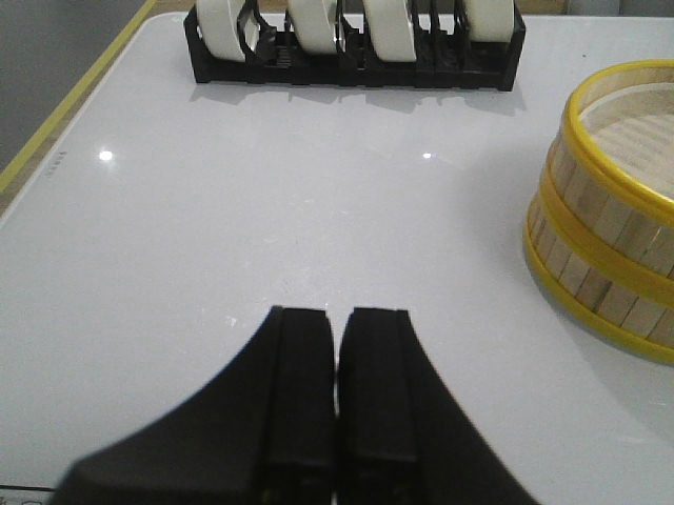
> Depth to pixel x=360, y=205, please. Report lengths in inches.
19.7
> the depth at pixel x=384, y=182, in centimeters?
52.5
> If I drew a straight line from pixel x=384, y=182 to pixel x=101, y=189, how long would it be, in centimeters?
28.4
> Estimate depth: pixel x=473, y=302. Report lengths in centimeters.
41.7
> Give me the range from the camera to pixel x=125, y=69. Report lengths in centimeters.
69.3
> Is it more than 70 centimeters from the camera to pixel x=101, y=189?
no
